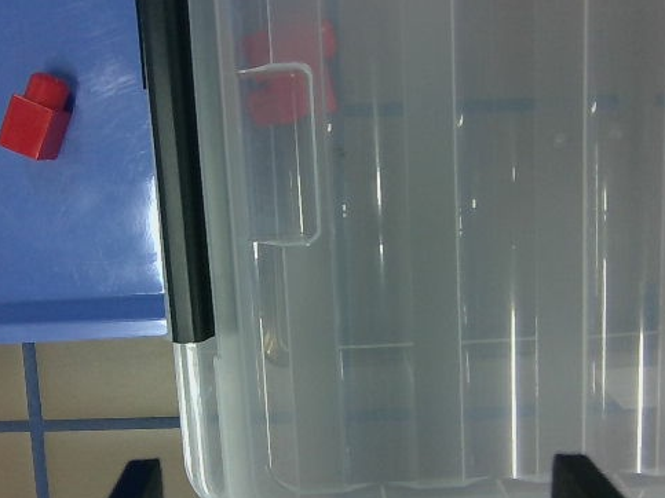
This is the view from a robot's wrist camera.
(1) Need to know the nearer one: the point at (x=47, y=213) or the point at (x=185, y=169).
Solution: The point at (x=185, y=169).
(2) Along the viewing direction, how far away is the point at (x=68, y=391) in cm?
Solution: 49.1 cm.
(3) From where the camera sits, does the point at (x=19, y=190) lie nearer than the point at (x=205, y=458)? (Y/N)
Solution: N.
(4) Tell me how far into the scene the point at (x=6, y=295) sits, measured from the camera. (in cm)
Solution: 47.5 cm.
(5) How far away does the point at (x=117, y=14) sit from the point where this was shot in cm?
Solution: 44.5 cm.
